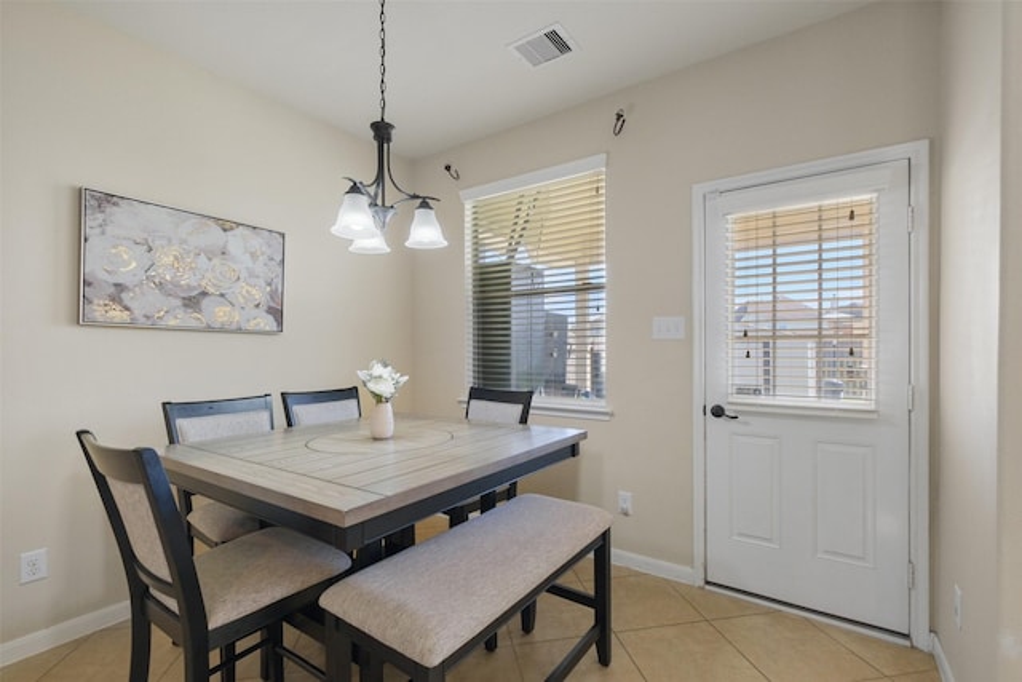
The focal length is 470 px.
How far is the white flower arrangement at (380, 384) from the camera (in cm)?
197.1
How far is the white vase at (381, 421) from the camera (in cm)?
195.2
